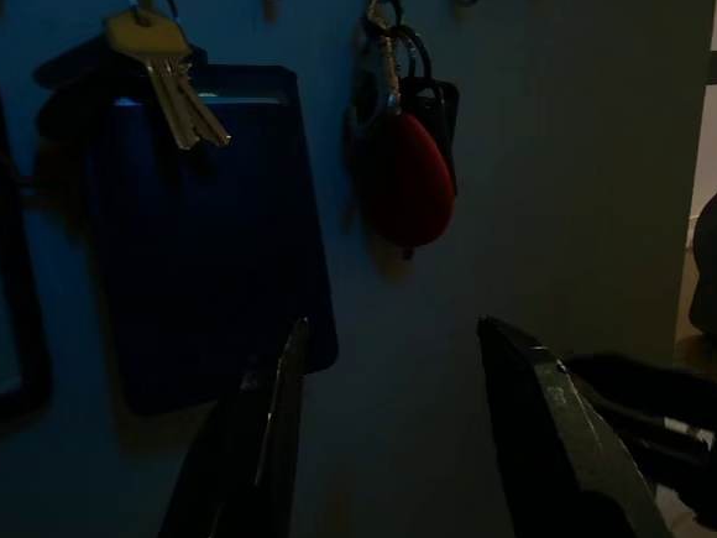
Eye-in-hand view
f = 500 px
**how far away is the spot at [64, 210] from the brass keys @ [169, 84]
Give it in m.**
Close to 0.050 m.

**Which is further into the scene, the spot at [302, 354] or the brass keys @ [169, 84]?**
The brass keys @ [169, 84].

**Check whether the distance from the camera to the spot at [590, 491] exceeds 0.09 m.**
No.

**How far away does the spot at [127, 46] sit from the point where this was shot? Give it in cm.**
Approximately 13.2 cm.

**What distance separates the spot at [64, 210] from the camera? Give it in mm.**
147 mm or so.

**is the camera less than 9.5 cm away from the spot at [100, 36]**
No.

